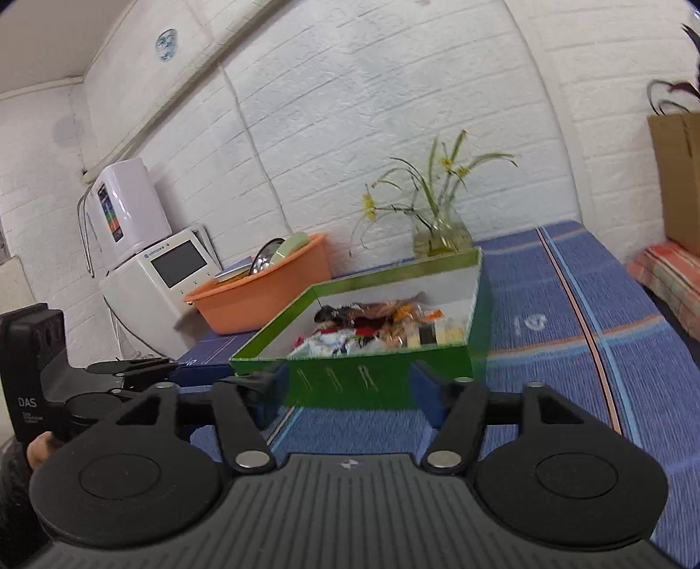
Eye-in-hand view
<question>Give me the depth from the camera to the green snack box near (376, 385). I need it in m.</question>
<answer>0.280 meters</answer>
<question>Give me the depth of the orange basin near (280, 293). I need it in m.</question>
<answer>0.590 meters</answer>
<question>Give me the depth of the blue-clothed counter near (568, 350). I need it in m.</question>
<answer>0.254 meters</answer>
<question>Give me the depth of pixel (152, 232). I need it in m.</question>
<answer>0.820 meters</answer>
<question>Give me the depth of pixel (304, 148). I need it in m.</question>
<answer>0.703 meters</answer>
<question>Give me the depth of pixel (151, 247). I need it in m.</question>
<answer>0.782 meters</answer>
